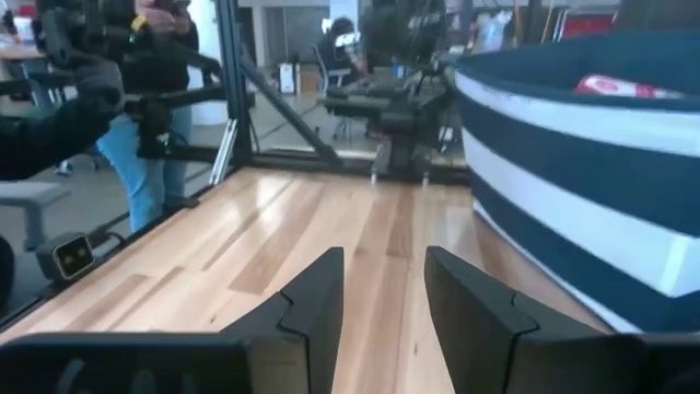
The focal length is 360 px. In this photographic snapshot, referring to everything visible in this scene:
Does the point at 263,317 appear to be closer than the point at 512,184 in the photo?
Yes

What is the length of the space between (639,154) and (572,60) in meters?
0.369

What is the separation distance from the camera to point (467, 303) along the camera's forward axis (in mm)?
76

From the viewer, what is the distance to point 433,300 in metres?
0.097

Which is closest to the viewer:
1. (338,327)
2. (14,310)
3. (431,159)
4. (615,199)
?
(338,327)

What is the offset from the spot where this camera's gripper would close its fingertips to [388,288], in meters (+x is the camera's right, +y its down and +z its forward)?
(0.034, 0.091, 0.330)

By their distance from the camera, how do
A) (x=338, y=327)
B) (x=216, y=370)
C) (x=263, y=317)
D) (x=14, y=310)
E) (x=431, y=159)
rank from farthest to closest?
(x=431, y=159), (x=14, y=310), (x=338, y=327), (x=263, y=317), (x=216, y=370)

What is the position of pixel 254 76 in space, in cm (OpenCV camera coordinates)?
(-20.6, -25.8, 74.5)

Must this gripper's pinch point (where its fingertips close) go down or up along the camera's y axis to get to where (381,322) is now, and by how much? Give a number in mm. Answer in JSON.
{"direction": "down", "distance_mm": 116}

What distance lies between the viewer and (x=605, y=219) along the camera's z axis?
324 mm

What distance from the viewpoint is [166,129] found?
0.874 m

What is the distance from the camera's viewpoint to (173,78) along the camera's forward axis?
858mm

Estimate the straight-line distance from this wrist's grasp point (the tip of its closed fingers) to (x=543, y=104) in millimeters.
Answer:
290

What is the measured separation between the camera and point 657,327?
1.062ft

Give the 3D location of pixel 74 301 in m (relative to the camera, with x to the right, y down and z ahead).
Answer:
(-0.321, 0.118, 0.408)

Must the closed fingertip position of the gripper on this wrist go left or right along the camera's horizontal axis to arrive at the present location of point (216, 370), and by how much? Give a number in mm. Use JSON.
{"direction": "left", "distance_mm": 25}

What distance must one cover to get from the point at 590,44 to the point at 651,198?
39.2 cm

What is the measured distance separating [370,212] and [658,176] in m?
0.415

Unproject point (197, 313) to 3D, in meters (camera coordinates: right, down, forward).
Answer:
(-0.173, 0.127, 0.395)

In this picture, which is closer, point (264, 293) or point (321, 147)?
point (264, 293)

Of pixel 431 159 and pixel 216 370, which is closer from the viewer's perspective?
pixel 216 370

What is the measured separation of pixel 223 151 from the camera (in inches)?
30.29

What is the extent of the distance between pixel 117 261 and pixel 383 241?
1.214 ft

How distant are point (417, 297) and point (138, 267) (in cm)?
36.4

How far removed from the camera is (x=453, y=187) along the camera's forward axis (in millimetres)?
732

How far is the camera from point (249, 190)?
2.305 feet

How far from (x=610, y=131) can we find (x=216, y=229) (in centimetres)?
51.8
